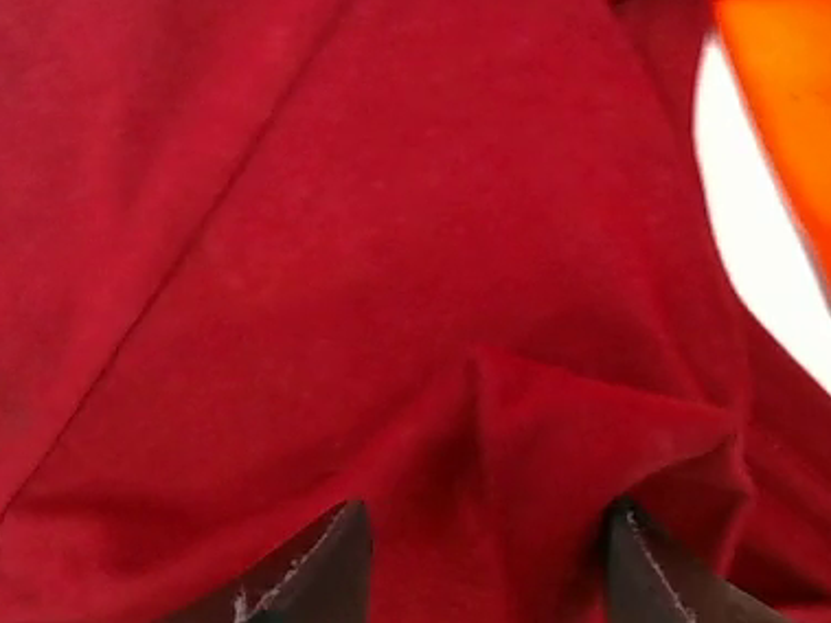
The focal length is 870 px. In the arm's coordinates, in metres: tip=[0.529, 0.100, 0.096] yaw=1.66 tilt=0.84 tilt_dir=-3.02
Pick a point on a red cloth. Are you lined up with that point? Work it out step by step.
Red cloth: pixel (270, 200)
Going straight down, the gripper lands at: (488, 509)
Gap right in the picture ~ -0.052 m
Gap up in the picture ~ 0.064 m
Picture right, in the arm's axes = (cos(yaw), sin(yaw)) = (cos(1.66), sin(1.66)) = (-0.089, 0.996)
Picture up, in the arm's axes = (-sin(yaw), cos(yaw)) = (-0.996, -0.089)
Move = gap right * picture right + gap up * picture up = -0.052 * (-0.089, 0.996) + 0.064 * (-0.996, -0.089) = (-0.059, -0.057) m
Goal = tip + move = (0.529, 0.100) + (-0.059, -0.057) = (0.470, 0.043) m
Distance to move = sqrt((-0.059)**2 + (-0.057)**2) = 0.082 m
Lined up (within 0.02 m)? 0.082 >= 0.02, so no
